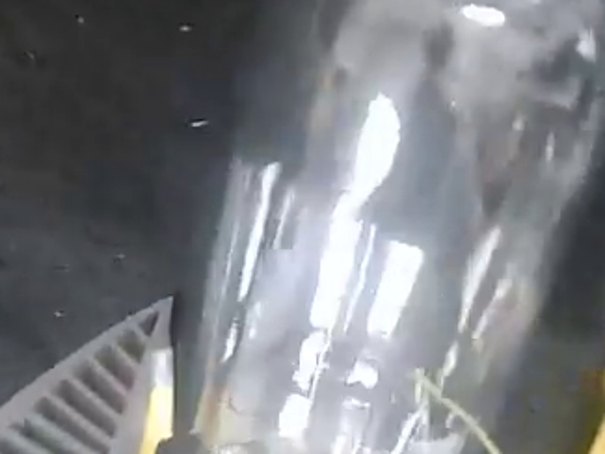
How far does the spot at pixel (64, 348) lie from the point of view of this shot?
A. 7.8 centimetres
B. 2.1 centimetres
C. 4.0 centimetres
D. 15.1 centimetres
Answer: D.
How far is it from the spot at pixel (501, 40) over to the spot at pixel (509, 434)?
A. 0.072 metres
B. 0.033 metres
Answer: A.
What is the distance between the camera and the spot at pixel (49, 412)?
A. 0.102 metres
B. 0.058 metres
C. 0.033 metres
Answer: A.
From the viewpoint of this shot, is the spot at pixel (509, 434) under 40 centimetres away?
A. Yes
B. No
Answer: A.
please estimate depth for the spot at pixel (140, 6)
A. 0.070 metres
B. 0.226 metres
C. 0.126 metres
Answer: C.
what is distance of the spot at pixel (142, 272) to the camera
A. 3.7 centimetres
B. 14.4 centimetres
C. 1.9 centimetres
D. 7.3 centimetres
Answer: B.
